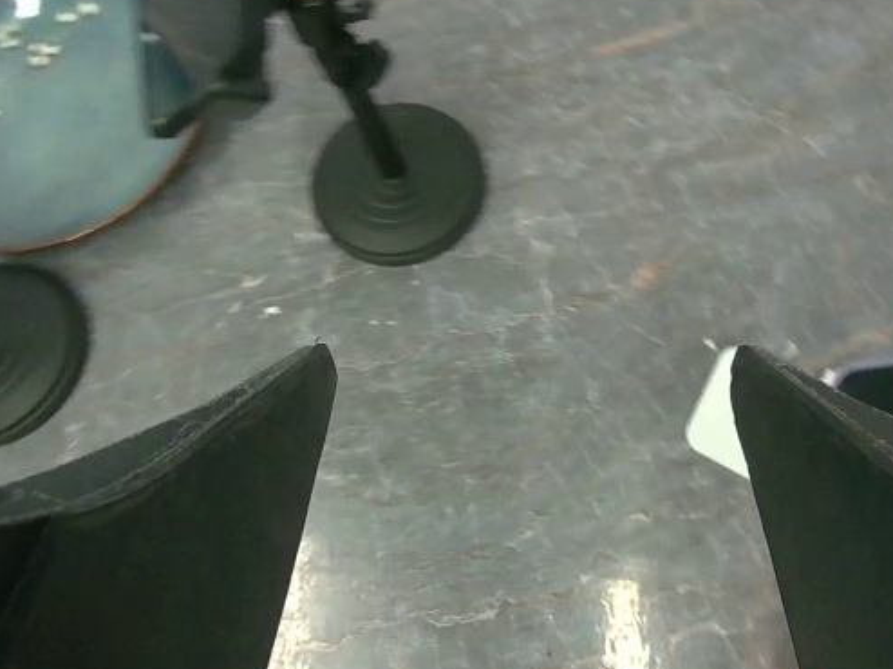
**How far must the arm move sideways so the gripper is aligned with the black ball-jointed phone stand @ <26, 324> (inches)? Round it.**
For the black ball-jointed phone stand @ <26, 324>: 12in left.

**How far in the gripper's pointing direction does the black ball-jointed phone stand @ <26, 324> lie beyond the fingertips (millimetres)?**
162mm more.

